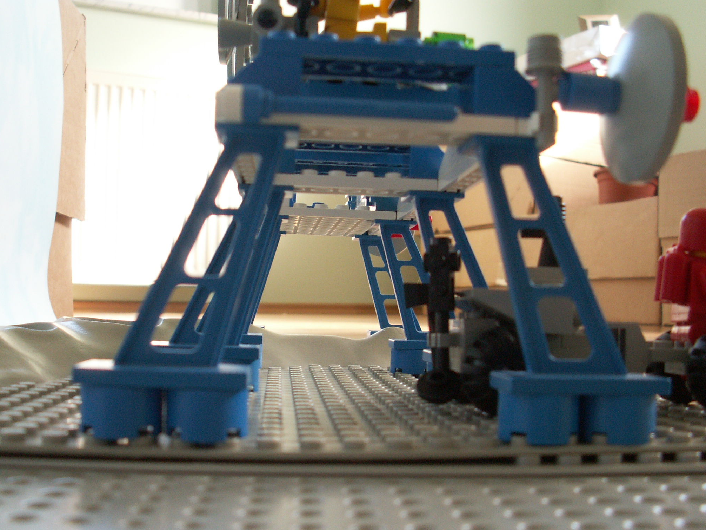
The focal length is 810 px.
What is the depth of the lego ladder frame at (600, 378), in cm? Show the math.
Edges: (532, 138), (562, 444)
Physical size ≈ 6.2 cm
Apparent size = √((562 − 532)² + (444 − 138)²) = 307 px
Depth = focal length × physical size ÷ apparent size = 810 × 6.2 ÷ 307 = 16.4 cm
